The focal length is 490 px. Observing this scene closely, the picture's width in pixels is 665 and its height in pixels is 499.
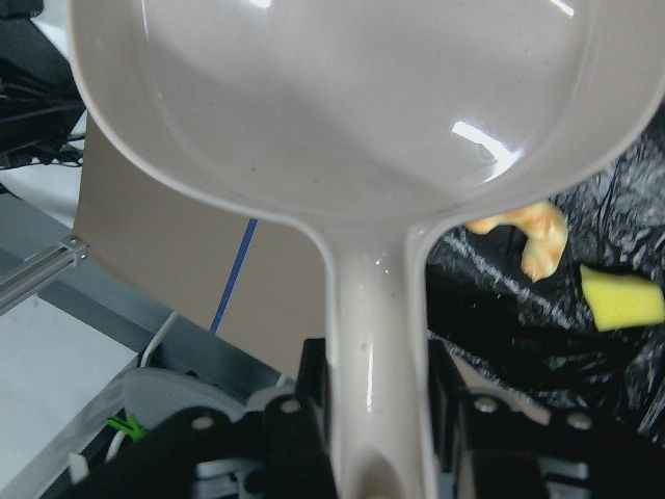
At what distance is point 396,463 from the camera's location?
0.125 metres

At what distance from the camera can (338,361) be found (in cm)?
13.5

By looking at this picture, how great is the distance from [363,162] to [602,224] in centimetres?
32.7

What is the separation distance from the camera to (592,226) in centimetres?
44.8

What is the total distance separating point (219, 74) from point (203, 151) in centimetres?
3.5

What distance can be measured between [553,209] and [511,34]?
28.2 cm

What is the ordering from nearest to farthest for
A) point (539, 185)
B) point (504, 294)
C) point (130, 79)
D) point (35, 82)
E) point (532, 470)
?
point (532, 470), point (539, 185), point (130, 79), point (504, 294), point (35, 82)

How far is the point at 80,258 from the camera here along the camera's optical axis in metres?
0.729

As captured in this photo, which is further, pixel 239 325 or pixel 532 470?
pixel 239 325

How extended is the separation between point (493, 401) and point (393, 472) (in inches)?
1.38

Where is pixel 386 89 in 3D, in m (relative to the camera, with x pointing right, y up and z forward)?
(0.019, 0.068, 0.210)

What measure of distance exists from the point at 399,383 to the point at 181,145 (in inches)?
5.27

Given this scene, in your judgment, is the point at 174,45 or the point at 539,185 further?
the point at 174,45

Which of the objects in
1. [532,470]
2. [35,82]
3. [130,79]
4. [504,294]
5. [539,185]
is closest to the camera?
[532,470]

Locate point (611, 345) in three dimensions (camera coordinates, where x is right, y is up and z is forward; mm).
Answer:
(276, -100, 495)

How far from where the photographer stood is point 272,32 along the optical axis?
0.211 meters

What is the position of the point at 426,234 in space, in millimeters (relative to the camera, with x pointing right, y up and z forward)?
(26, 4, 146)

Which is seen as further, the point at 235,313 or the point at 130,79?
the point at 235,313

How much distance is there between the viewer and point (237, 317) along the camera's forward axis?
2.212ft

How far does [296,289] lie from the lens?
0.615m

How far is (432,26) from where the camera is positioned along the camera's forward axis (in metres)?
0.203

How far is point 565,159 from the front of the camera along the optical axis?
0.584 feet

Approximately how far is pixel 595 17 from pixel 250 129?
0.147m
